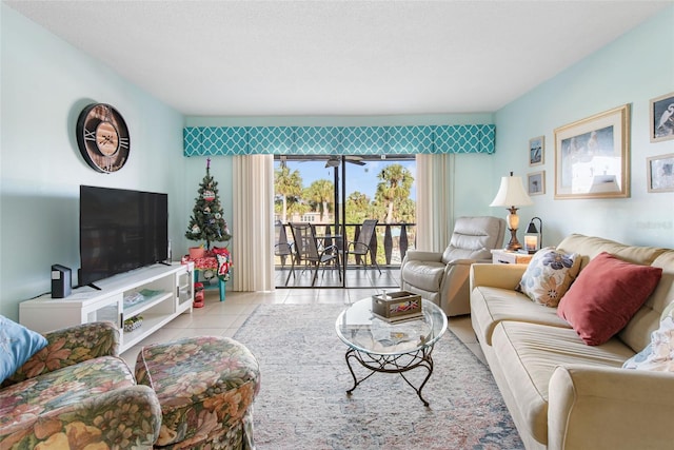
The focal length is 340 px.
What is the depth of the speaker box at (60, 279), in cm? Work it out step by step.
Opposite edges: (61, 264), (60, 298)
True size ≈ 21.6 cm
Apparent size = sqrt((61 - 60)^2 + (298 - 264)^2) = 34 px
Depth = focal length * true size / apparent size = 340 * 21.6 / 34 = 216.0 cm
